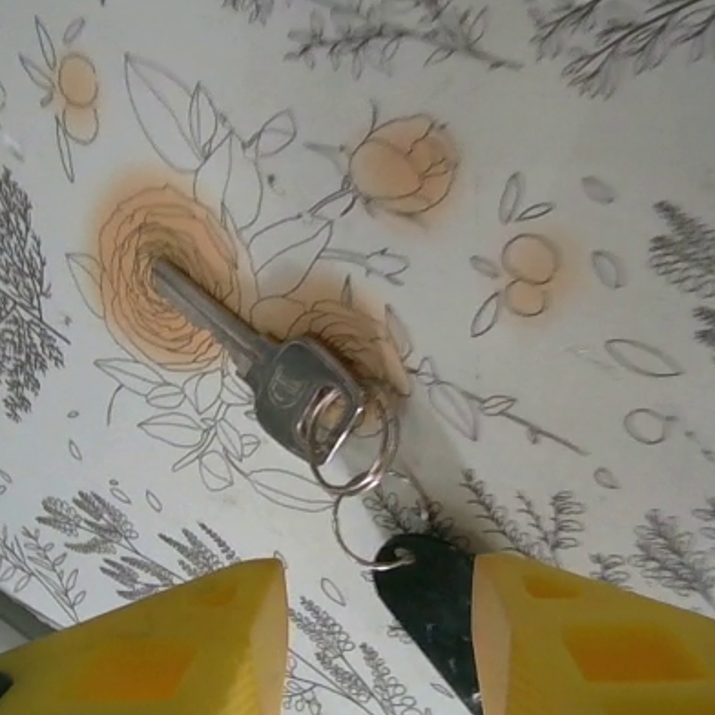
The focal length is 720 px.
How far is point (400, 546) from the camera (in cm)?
13.5
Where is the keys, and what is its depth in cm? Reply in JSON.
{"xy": [296, 385], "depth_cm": 13.6}
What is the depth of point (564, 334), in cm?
11.4
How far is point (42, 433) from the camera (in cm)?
17.6
